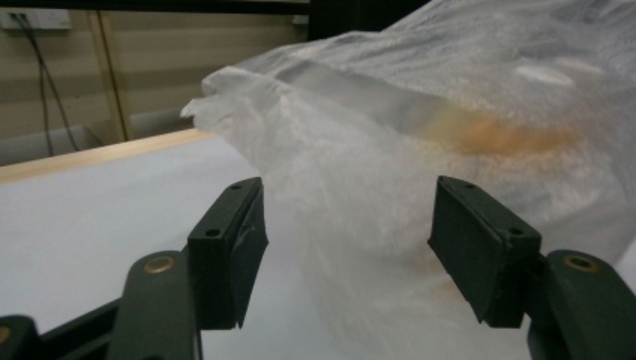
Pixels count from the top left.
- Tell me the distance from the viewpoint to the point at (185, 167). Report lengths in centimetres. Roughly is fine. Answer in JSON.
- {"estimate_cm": 36}
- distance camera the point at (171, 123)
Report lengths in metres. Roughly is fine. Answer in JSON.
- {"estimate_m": 1.53}
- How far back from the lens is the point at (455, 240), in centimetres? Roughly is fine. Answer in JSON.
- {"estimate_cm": 9}
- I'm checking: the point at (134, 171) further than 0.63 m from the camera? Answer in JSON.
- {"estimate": false}
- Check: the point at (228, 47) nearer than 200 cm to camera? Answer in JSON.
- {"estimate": true}
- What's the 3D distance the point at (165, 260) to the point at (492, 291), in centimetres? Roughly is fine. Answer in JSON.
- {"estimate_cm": 7}
